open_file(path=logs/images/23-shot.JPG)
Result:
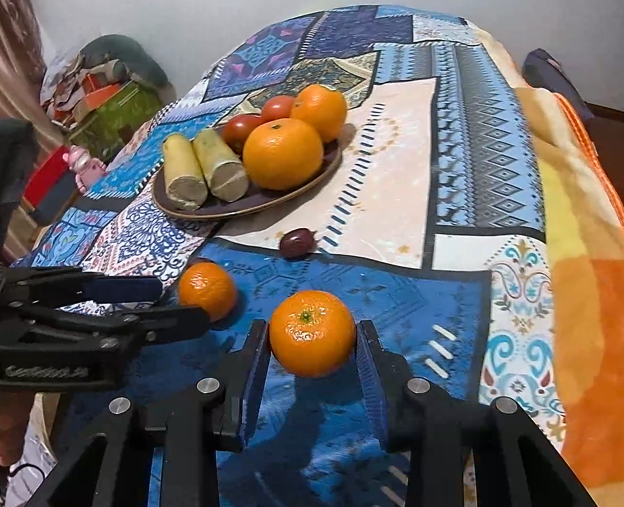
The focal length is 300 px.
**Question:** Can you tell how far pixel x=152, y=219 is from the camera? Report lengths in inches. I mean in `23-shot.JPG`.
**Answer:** That's 10.6 inches.

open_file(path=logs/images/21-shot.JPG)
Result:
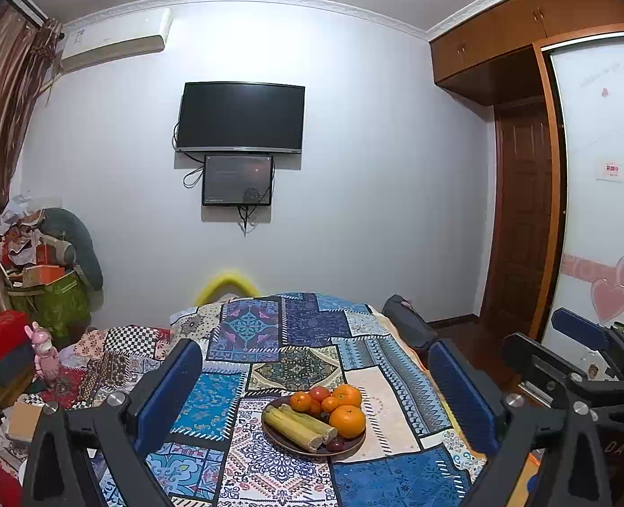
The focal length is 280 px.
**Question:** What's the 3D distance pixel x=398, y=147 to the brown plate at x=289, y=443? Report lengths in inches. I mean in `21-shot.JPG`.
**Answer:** Around 72.3 inches.

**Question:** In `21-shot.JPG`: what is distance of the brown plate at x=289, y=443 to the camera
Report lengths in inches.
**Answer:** I'd say 14.7 inches.

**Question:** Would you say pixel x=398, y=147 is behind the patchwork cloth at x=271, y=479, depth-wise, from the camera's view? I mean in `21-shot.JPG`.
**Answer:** yes

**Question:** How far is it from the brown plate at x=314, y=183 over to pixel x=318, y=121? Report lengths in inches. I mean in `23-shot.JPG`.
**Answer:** 2.6 inches or so.

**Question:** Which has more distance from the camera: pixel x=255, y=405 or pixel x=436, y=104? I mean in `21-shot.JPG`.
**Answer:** pixel x=436, y=104

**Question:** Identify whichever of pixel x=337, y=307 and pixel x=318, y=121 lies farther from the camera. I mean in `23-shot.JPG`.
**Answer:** Pixel x=318, y=121 is farther.

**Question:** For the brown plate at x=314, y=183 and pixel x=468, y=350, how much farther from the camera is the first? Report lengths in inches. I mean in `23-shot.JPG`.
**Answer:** About 4.0 inches further away.

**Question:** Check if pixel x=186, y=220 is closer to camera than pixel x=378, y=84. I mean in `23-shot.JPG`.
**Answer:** yes

